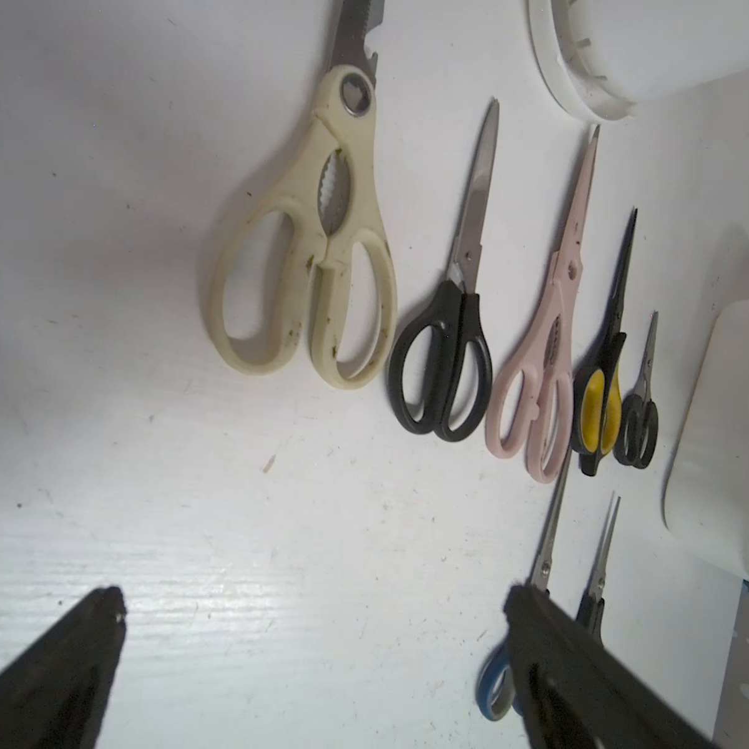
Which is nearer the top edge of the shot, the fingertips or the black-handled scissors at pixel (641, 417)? the black-handled scissors at pixel (641, 417)
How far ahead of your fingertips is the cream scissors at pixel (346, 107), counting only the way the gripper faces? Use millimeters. approx. 131 millimeters
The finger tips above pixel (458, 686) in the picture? yes
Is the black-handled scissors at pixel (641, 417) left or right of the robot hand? right
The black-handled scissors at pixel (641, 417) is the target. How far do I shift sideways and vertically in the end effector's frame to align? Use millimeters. right by 256 millimeters / down by 94 millimeters
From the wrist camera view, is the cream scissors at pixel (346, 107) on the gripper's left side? no
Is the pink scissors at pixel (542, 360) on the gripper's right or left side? right
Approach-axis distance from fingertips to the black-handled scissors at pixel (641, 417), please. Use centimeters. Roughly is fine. approx. 22 centimeters
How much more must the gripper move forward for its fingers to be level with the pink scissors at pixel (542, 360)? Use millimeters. approx. 165 millimeters
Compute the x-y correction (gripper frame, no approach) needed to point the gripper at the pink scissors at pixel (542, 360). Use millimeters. right by 136 millimeters / down by 23 millimeters
